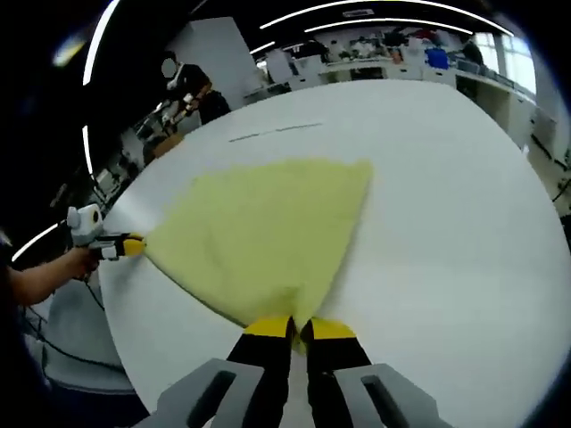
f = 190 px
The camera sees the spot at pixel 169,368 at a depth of 122 mm.
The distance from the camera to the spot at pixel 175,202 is 354 mm.
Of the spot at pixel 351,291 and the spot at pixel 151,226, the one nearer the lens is the spot at pixel 351,291.
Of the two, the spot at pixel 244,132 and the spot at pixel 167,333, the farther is the spot at pixel 244,132.
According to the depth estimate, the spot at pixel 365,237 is 156 mm from the camera.
